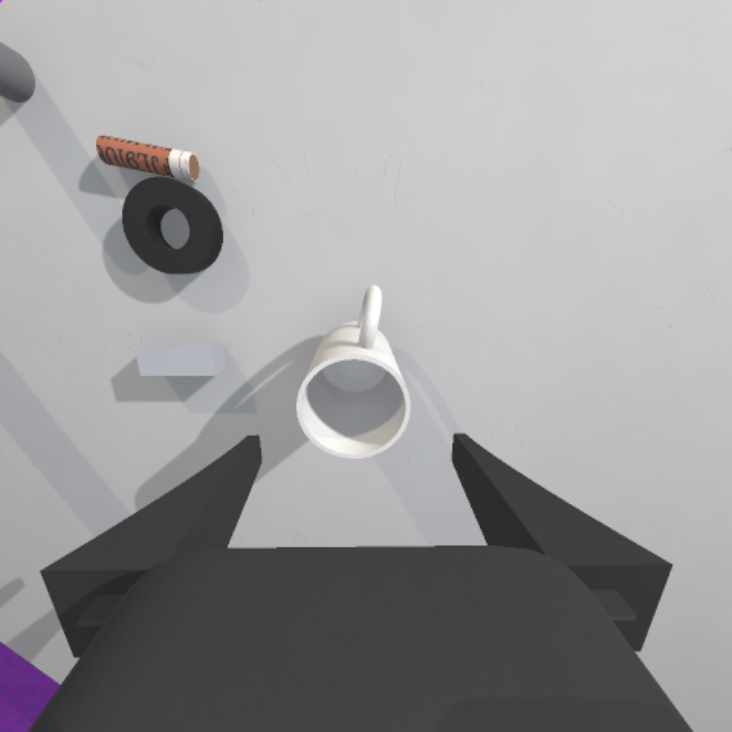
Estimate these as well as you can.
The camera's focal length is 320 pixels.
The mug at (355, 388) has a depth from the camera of 305 mm.
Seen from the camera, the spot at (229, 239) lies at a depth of 267 mm.
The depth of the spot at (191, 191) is 239 mm.
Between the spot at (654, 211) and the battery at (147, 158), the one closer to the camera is the battery at (147, 158).
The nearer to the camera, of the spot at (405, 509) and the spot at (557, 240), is the spot at (557, 240).
